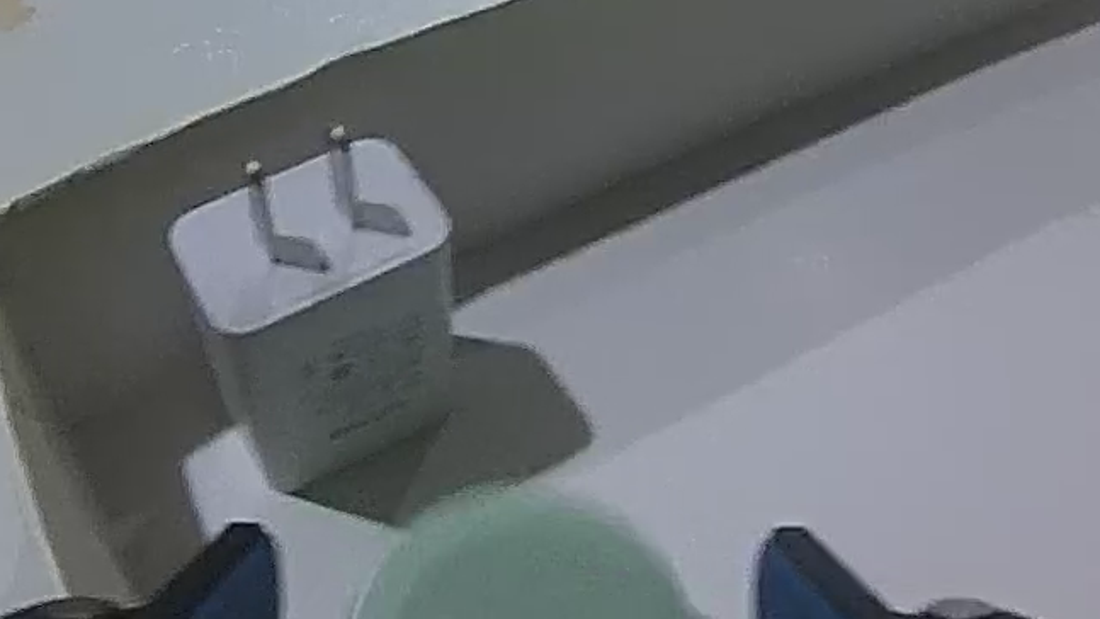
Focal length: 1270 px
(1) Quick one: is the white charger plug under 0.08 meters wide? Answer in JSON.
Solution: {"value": true}
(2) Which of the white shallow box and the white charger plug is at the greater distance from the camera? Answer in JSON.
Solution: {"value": "white shallow box"}
